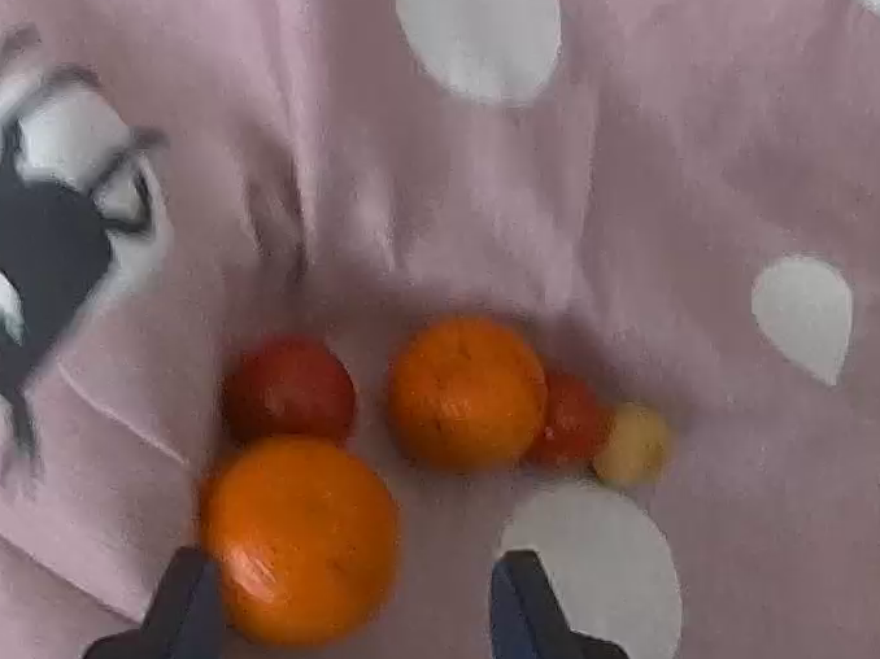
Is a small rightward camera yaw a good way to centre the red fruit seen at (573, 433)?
Yes

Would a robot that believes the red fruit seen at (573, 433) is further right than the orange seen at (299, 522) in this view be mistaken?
No

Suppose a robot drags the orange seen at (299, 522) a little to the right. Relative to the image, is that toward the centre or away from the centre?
Toward the centre

